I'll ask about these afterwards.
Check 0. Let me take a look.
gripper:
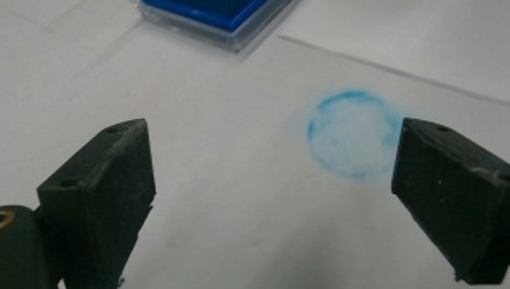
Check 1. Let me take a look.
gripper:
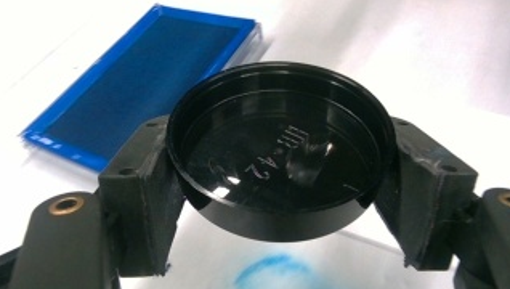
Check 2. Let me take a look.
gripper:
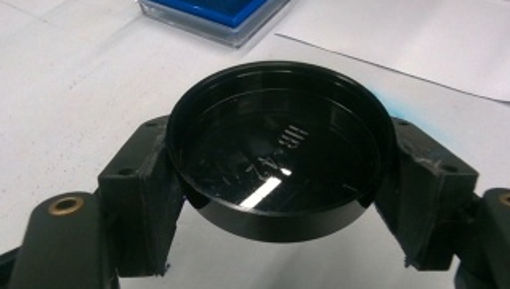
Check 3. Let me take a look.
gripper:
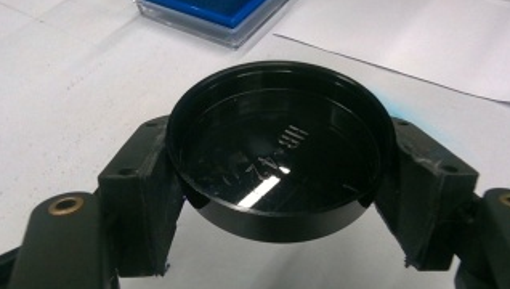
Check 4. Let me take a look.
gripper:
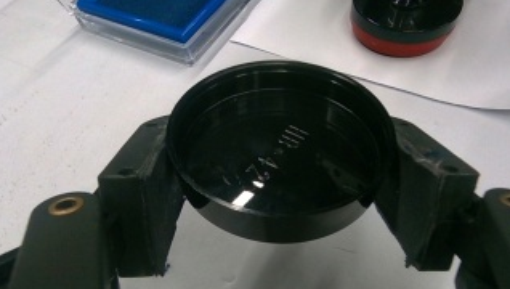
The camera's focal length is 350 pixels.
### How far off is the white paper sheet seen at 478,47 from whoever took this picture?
Roughly 0.177 meters.

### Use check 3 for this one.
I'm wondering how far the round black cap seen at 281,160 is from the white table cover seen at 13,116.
My estimate is 0.187 meters.

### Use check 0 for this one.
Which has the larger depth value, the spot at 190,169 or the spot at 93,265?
The spot at 190,169 sits farther back.

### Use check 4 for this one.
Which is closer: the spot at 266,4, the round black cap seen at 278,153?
The closer one is the round black cap seen at 278,153.

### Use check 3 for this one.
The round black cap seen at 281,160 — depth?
It's 0.088 meters away.

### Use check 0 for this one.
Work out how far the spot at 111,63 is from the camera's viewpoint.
0.226 meters, roughly.

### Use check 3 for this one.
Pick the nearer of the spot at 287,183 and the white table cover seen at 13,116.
The closer one is the spot at 287,183.

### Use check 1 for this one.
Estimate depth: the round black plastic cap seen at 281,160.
Looks like 0.086 meters.

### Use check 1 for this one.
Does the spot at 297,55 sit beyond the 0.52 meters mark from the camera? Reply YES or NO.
NO

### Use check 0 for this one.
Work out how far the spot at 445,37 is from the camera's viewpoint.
About 0.183 meters from the camera.

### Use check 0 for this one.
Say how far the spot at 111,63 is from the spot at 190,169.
The distance is about 0.108 meters.

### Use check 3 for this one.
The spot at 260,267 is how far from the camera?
I'd estimate 0.133 meters.

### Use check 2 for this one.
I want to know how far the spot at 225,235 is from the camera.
It's roughly 0.143 meters from the lens.

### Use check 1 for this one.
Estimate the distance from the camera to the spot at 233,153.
0.088 meters or so.

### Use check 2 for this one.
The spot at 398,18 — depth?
Roughly 0.218 meters from the viewpoint.

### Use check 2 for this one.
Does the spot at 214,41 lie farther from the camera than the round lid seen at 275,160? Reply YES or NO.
YES

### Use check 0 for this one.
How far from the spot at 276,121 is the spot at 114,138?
It's about 0.093 meters.

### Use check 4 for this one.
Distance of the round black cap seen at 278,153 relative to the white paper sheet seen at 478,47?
Approximately 0.148 meters.

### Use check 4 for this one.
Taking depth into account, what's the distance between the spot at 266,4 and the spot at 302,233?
Roughly 0.181 meters in a straight line.

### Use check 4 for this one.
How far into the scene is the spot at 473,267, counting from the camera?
Looks like 0.061 meters.

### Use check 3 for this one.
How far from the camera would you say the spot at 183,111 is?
The spot at 183,111 sits about 0.087 meters away.

